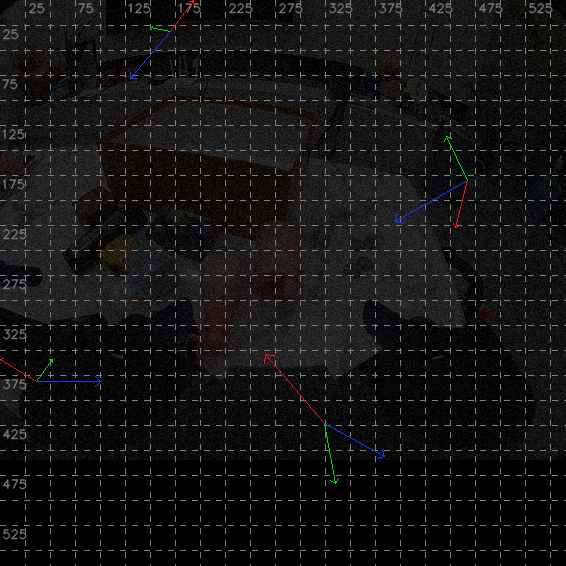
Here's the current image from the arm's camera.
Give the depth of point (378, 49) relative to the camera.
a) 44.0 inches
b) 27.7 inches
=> a)
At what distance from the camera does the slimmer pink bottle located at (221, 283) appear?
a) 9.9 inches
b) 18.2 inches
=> a)
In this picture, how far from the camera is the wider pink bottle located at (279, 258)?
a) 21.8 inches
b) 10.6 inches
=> b)
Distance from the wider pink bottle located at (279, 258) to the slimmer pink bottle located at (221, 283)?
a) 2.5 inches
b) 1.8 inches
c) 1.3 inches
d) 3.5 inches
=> a)
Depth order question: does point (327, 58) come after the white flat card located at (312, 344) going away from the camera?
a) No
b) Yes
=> b)
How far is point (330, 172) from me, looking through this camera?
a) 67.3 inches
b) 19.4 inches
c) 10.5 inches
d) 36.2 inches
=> b)
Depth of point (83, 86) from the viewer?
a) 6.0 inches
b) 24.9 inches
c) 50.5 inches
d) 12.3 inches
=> c)
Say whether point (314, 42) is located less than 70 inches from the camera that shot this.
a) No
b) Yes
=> b)
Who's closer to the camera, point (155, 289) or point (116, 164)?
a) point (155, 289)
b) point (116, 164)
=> a)
